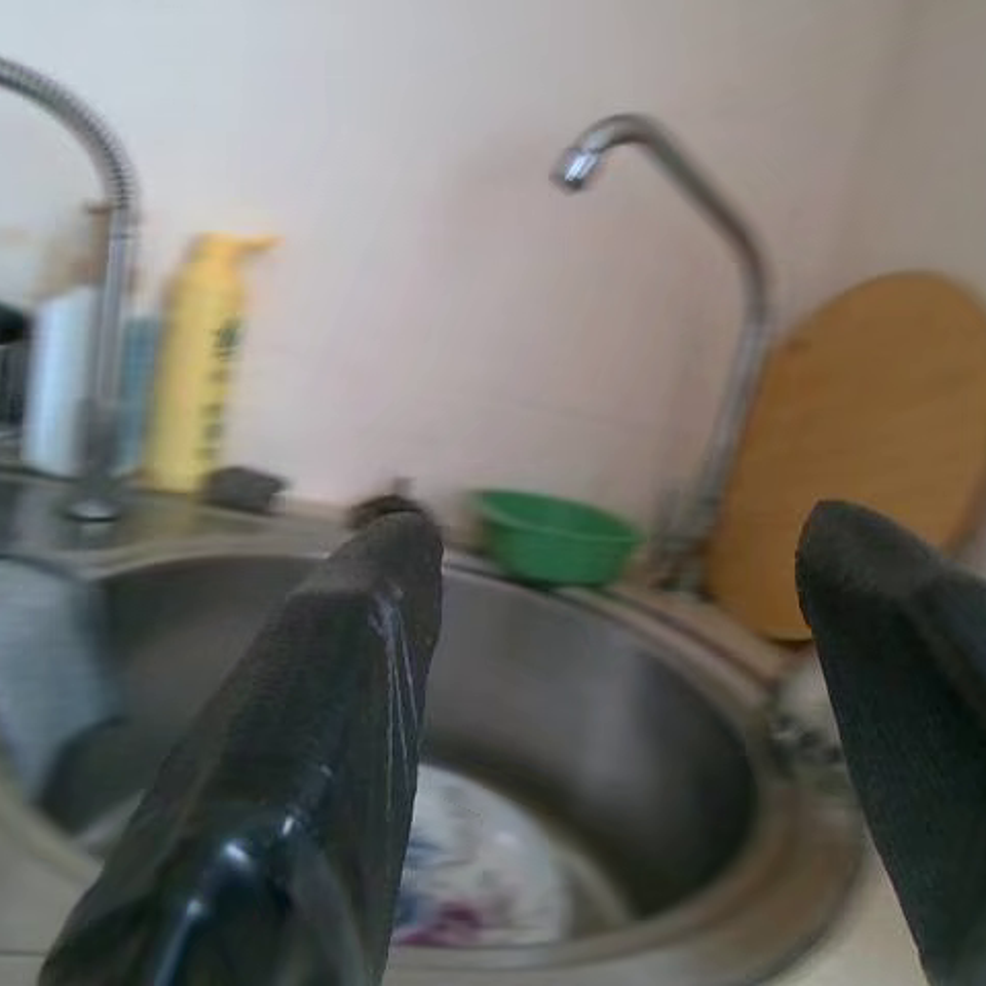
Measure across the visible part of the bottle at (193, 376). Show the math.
Physical size ~ 18.8 cm
Opposite edges: (164, 489), (229, 237)
Size in pixels = sqrt((229 - 164)**2 + (489 - 237)**2) = 260 px
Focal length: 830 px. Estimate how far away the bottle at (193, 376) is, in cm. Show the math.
Depth = focal length * physical size / size in pixels = 830 * 18.8 / 260 = 60.0 cm
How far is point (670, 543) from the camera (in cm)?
66.6
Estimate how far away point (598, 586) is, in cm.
63.1
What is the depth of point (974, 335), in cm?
52.3
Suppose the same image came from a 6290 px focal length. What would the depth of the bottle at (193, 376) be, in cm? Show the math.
Depth = focal length * physical size / size in pixels = 6290 * 18.8 / 260 = 454.8 cm
